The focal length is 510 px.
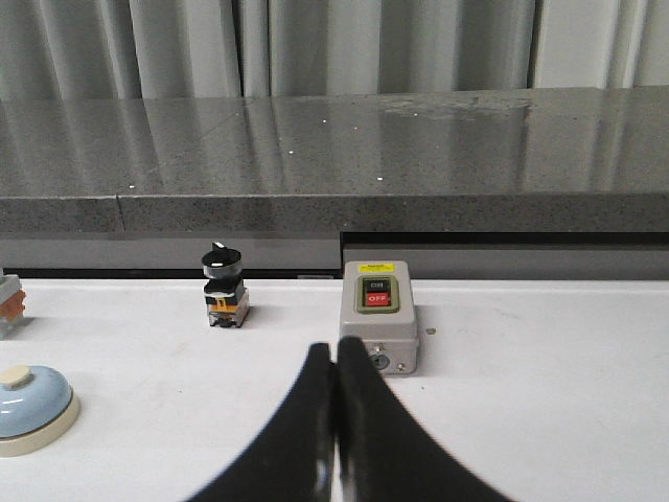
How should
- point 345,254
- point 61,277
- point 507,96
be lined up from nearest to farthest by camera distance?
1. point 345,254
2. point 61,277
3. point 507,96

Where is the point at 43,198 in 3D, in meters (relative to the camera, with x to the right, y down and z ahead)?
(-0.289, -0.041, 0.521)

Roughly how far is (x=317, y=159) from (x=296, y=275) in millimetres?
152

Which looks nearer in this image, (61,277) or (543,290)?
(543,290)

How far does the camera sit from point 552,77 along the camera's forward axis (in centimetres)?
102.2

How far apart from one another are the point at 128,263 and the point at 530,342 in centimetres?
41.4

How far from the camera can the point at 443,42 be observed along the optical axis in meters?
1.041

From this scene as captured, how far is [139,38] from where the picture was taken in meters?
1.056

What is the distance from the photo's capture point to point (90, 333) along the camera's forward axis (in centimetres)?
46.9

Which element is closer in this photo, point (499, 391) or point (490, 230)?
point (499, 391)

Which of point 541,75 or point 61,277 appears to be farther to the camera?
point 541,75

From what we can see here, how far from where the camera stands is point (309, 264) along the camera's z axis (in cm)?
55.1

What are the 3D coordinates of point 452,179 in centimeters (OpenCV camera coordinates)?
(12.4, -6.1, 52.7)

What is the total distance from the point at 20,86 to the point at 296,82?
0.621 m

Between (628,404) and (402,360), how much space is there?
0.515ft

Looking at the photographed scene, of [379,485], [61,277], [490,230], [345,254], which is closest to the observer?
[379,485]

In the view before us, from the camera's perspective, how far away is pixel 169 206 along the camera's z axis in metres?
0.514

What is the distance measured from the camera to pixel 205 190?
0.525 m

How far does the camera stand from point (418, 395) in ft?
1.239

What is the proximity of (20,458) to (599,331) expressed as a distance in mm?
447

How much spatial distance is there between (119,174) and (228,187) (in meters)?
0.147

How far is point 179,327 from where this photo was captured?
0.471 meters

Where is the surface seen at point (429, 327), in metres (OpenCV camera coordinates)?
(0.086, 0.078, 0.454)
